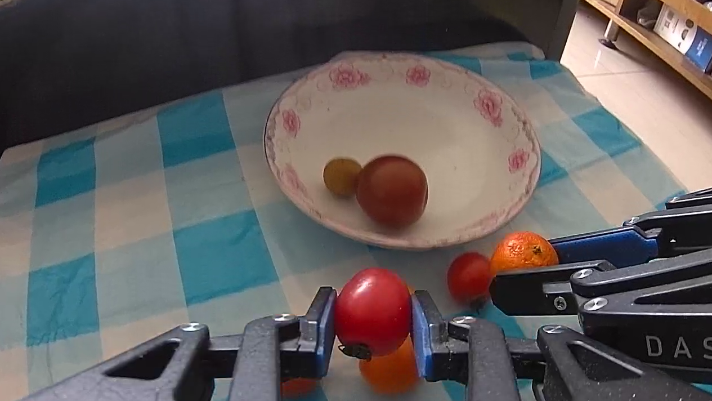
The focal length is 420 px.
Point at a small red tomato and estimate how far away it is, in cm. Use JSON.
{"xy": [469, 276], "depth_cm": 21.6}
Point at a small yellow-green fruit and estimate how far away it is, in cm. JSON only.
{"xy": [340, 176], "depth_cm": 25.0}
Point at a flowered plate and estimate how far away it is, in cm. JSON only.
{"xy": [483, 103], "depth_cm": 30.9}
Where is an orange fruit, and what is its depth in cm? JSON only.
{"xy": [390, 368], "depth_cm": 18.0}
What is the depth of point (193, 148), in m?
0.288
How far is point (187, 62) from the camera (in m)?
0.294
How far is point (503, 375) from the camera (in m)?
0.075
